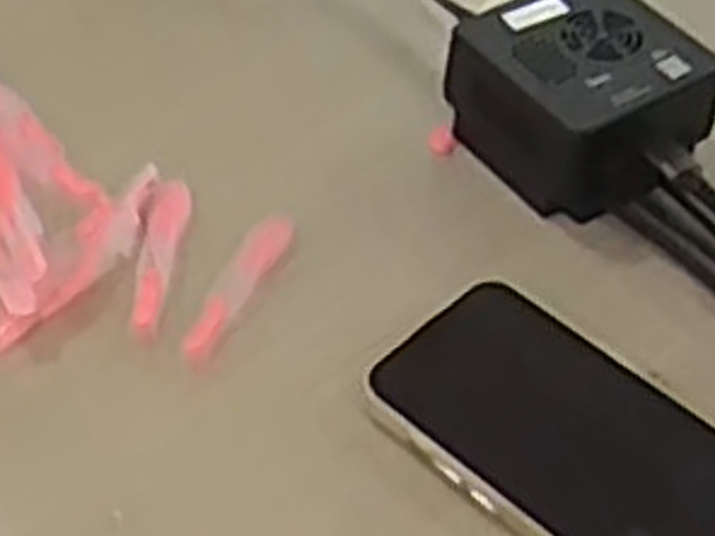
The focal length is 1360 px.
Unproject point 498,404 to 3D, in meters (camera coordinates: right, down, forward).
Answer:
(0.045, 0.044, 0.443)

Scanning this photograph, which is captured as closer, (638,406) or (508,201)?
(638,406)

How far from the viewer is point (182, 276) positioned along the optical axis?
489 mm

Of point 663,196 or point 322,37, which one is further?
point 322,37

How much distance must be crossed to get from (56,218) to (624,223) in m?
0.21

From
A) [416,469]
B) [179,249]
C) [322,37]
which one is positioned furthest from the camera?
[322,37]

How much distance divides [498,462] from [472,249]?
97 mm

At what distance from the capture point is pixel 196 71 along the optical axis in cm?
58.0

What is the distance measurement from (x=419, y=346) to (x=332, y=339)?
0.105ft

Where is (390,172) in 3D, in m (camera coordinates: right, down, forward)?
(0.012, -0.037, 0.531)

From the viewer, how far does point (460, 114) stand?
0.54 meters

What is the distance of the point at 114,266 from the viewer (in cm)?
48.7

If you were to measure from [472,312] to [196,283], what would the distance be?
99mm

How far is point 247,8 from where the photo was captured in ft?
1.99

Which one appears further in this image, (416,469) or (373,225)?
(373,225)

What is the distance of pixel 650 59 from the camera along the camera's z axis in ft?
1.66

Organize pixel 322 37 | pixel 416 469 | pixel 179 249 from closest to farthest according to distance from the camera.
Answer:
pixel 416 469, pixel 179 249, pixel 322 37

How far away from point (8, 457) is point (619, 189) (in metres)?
0.24

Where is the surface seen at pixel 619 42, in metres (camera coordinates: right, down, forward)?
(0.096, -0.083, 0.513)

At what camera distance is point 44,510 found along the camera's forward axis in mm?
425

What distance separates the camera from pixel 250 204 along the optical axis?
0.52 meters

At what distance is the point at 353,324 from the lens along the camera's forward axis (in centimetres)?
47.4
